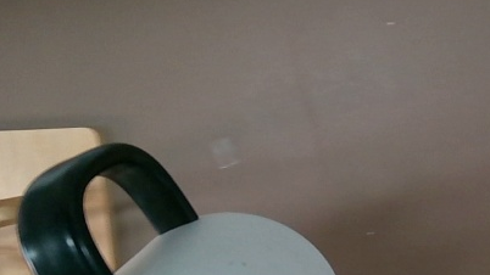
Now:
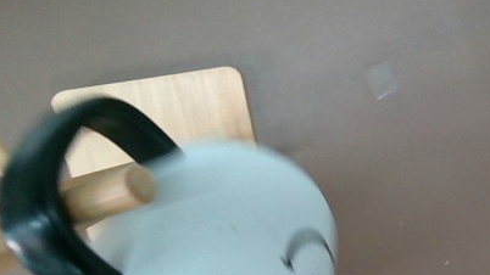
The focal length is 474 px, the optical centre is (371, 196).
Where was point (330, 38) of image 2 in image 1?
[182, 111]
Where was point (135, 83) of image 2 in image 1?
[4, 134]
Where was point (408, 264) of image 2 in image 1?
out of view
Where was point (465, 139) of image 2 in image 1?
[300, 213]
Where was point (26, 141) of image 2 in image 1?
moved
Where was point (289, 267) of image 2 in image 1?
moved
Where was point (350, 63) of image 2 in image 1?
[198, 135]
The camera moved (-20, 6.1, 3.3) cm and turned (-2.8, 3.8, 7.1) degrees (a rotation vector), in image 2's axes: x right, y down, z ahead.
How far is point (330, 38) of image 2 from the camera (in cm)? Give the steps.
Same point in image 1: (182, 111)
Lens distortion: small
Corrected for the turn = (182, 111) rotated by (2.8, -3.8, -7.1) degrees = (132, 111)
Disparity in x = 132 − 330 = -198 px
Pixels from centre = 132 − 371 = -239 px
Depth = (focal length × move right − pixels from centre × move ahead) / disparity = (474 × (-20) − (-239) × 3.3) / (-198) = (-9480 − (-788.7)) / (-198) = -8691.3 / (-198) = 43.9 cm
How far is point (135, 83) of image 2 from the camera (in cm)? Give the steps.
Same point in image 1: (4, 134)
Lens distortion: too large to triangulate
Depth by eye ≈ 40.8 cm
